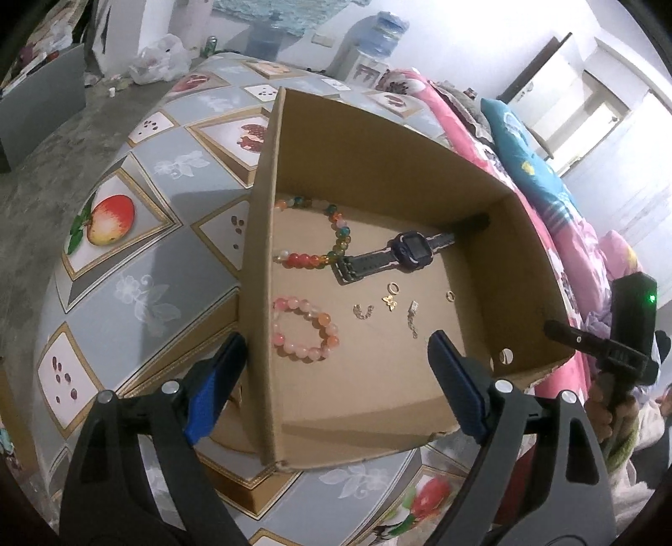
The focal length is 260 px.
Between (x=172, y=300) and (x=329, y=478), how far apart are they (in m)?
0.177

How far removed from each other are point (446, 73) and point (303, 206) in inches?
95.36

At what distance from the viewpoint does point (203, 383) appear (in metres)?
0.070

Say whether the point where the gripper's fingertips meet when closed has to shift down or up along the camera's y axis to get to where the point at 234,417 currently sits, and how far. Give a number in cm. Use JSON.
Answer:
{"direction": "down", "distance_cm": 6.7}

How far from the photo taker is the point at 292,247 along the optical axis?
0.224 metres

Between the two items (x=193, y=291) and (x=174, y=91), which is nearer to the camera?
(x=193, y=291)

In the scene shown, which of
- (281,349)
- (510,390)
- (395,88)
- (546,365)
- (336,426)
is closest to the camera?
(510,390)

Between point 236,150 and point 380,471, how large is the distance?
1.135 feet

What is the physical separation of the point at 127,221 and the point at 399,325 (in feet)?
0.870

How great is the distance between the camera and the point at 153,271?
162 mm

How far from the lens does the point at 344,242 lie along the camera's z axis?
0.246 metres

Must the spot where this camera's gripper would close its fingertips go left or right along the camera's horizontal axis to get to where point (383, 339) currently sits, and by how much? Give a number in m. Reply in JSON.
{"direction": "right", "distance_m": 0.040}

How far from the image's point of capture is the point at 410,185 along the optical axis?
25.6 cm

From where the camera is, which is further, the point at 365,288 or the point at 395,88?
the point at 395,88

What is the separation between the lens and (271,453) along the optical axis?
0.204 ft

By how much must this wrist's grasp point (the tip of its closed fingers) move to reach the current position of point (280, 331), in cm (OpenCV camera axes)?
(-4.2, 1.2, 5.3)

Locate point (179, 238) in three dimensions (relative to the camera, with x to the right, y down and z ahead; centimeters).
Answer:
(-13.0, -2.4, 18.3)

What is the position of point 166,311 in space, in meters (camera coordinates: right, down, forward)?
(-0.124, 0.032, 0.155)

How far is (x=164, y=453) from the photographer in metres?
0.040

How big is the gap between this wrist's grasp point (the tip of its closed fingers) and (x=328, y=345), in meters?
0.069

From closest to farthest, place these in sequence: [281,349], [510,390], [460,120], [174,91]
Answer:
[510,390]
[281,349]
[174,91]
[460,120]

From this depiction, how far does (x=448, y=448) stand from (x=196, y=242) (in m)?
0.301

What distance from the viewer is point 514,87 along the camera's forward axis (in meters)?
1.617

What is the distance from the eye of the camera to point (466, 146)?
0.528 m

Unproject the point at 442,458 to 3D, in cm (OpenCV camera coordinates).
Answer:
(10.2, 18.5, 18.4)

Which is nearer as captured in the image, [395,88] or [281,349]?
[281,349]

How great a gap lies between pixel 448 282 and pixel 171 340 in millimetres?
289
